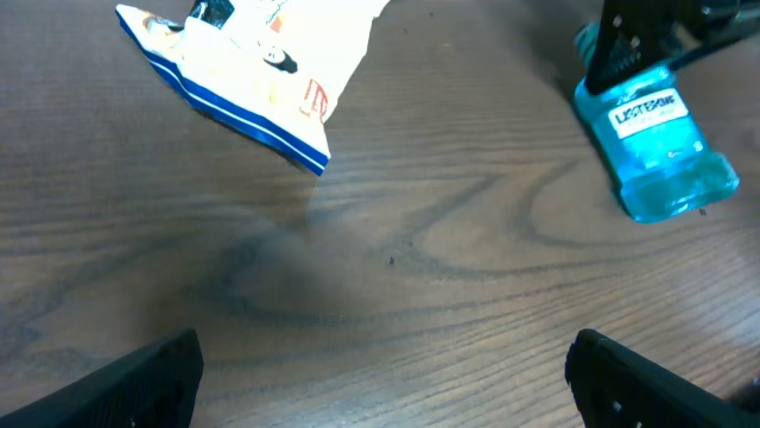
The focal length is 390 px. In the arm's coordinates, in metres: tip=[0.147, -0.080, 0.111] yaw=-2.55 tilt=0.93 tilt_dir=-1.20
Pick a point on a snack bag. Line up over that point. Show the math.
Snack bag: at (259, 58)
Going straight down, the gripper lands at: (314, 373)
Error right in the image ≈ -0.051 m
Error up in the image ≈ 0.152 m
Image right, in the arm's axes = (cos(yaw), sin(yaw)) = (cos(-2.55), sin(-2.55)) = (-0.830, -0.558)
Image up, in the arm's axes = (-sin(yaw), cos(yaw)) = (0.558, -0.830)
Move = error right × image right + error up × image up = -0.051 × (-0.830, -0.558) + 0.152 × (0.558, -0.830) = (0.127, -0.098) m
Target = tip + move = (0.147, -0.080) + (0.127, -0.098) = (0.274, -0.178) m
Length of the move = √(0.127² + (-0.098)²) = 0.160 m
Lined up before moving (within 0.02 m)? 0.160 ≥ 0.02, so no
